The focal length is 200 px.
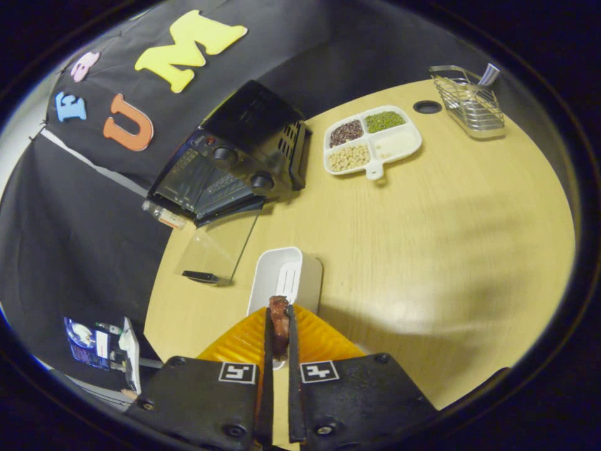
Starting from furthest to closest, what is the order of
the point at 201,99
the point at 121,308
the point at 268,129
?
the point at 121,308
the point at 201,99
the point at 268,129

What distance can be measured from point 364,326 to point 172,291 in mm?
551

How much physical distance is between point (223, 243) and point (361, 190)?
311 millimetres

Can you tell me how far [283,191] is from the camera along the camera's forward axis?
1.059ft

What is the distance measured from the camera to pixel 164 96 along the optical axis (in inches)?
16.84

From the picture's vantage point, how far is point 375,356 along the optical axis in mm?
68

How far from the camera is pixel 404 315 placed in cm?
15.2

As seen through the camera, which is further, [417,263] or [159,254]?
[159,254]

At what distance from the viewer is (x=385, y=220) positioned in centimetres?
22.1

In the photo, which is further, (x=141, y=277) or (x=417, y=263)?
(x=141, y=277)

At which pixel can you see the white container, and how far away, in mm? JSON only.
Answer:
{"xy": [285, 276], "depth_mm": 244}

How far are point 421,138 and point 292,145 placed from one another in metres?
0.228

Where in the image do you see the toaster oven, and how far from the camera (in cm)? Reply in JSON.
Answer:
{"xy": [241, 156], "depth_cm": 25.5}

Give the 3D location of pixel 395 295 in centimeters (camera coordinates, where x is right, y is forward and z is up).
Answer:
(9.4, 16.9, -7.6)

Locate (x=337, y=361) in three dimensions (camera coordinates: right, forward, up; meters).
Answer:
(0.018, 0.068, -0.068)

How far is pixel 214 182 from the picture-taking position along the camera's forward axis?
496mm

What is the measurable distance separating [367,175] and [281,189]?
0.136 metres

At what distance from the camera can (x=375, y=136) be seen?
0.273 meters

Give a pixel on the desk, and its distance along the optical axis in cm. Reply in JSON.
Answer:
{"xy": [437, 238], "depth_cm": 17.1}

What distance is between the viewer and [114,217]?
0.756m
